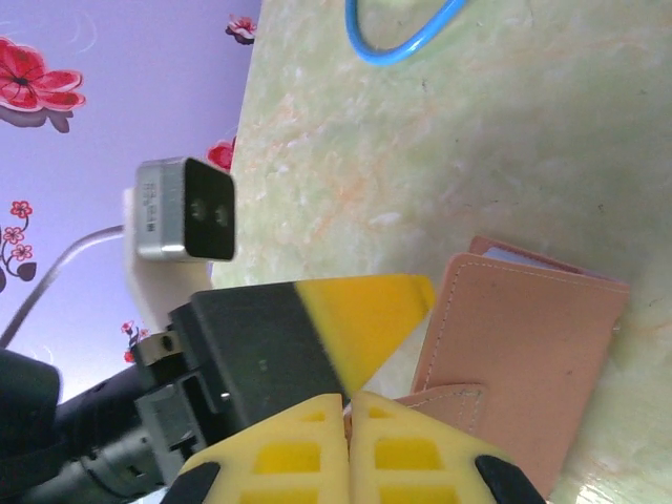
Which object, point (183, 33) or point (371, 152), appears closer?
point (371, 152)

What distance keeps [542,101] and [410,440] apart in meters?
0.187

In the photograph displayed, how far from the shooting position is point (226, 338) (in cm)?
11.6

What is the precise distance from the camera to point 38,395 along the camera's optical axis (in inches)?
6.14

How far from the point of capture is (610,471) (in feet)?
0.521

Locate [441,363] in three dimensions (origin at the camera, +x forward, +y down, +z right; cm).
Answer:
(12.5, 3.4, 3.1)

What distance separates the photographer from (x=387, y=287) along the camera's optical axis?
0.140 meters

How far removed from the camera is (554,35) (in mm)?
196

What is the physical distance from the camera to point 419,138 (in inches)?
10.26

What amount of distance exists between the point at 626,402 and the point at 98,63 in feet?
1.929

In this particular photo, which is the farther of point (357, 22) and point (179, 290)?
point (357, 22)

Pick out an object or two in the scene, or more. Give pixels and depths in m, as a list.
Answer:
- card holder (537, 358): 0.139 m

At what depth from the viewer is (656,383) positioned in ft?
0.493

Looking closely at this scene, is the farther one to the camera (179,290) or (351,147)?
(351,147)

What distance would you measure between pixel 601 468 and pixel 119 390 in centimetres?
19.7

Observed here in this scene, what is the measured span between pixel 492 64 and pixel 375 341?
17.8 centimetres

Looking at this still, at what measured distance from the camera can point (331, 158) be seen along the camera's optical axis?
338 millimetres

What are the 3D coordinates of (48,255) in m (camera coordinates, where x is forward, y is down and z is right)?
(0.494, 0.004, -0.354)
